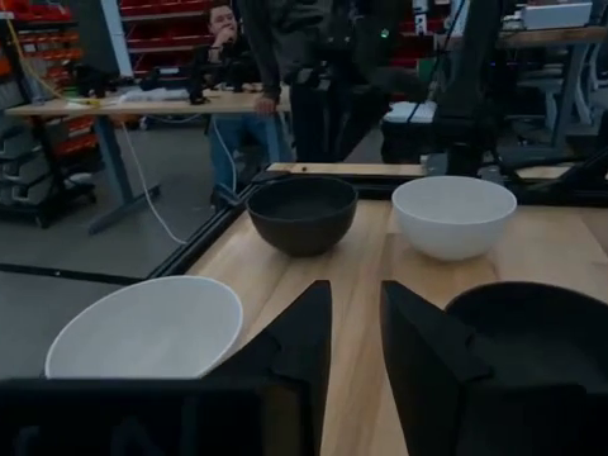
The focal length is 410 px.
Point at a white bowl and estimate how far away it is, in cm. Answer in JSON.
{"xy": [146, 331], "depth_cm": 38.5}
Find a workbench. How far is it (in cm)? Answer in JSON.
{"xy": [171, 108], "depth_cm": 236.5}
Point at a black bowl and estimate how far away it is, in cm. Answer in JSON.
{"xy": [564, 336], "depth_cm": 33.8}
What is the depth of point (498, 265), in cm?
51.8
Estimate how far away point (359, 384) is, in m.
0.366
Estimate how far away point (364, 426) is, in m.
0.329
